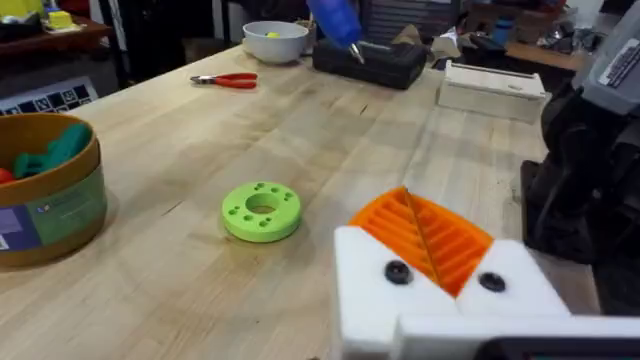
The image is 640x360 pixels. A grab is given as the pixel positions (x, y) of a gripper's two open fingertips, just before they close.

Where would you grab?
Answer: [[244, 258], [264, 210]]

